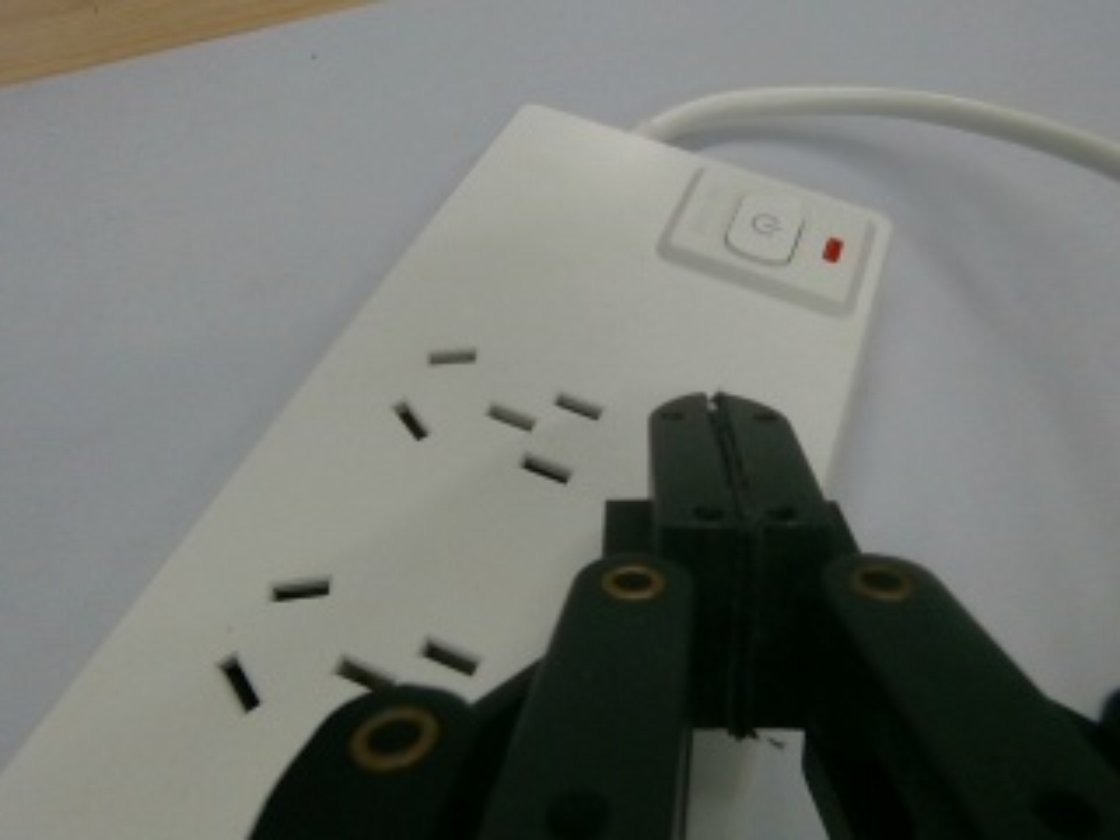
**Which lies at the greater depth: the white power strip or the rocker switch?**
The rocker switch.

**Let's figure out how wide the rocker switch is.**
12mm.

